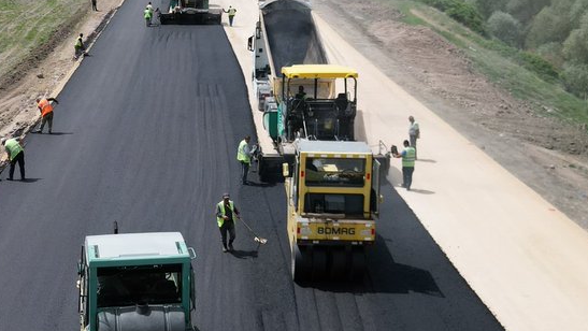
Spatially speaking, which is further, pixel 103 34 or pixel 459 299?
pixel 103 34

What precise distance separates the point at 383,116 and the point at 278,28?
202 inches

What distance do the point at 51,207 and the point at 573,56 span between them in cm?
4161

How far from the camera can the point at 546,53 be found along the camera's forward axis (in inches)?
2513

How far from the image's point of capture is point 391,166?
1074 inches

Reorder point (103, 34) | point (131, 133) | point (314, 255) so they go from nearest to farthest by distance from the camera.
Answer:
1. point (314, 255)
2. point (131, 133)
3. point (103, 34)

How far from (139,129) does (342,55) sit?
1642cm

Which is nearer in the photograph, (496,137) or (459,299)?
(459,299)

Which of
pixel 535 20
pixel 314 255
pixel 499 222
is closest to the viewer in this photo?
pixel 314 255

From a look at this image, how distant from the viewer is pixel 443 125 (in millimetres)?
32850

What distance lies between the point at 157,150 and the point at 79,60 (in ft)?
42.4

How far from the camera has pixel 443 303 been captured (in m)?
17.7

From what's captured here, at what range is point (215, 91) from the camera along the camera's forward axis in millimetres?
33428

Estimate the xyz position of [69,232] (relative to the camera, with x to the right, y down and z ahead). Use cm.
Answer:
(-518, 155, 2016)

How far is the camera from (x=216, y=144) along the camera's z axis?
27.1 m

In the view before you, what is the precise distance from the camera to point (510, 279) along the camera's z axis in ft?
63.9

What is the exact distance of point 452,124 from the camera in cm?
3319

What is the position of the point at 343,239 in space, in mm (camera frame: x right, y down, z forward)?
(963, 1446, 17708)

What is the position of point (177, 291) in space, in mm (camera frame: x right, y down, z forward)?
(-1696, 1831, 12882)

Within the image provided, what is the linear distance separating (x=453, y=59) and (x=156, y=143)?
20.7 m

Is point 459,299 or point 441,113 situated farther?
point 441,113

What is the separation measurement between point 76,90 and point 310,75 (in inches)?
474

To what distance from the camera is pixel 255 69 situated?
107 ft
